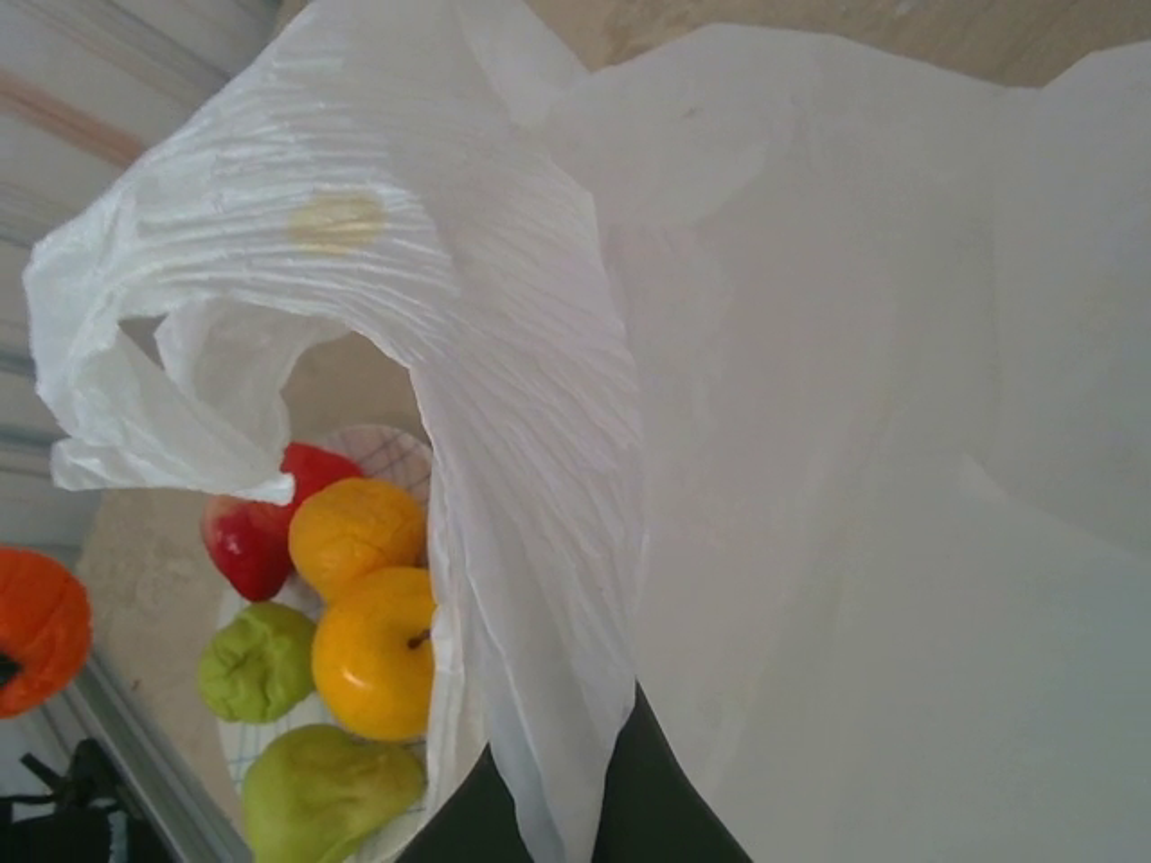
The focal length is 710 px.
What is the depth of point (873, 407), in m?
0.28
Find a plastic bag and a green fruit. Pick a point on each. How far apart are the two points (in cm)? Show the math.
Plastic bag: at (741, 304), depth ≈ 32.6 cm
Green fruit: at (321, 790), depth ≈ 34.2 cm
Offset in the image plane ≈ 30.7 cm
Depth offset = 34.2 - 32.6 = 1.6 cm
Straight-line distance = sqrt(offset in the image plane^2 + depth offset^2) = sqrt(30.7^2 + 1.6^2) = 30.7 cm
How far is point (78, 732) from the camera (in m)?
0.60
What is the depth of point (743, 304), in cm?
32.5
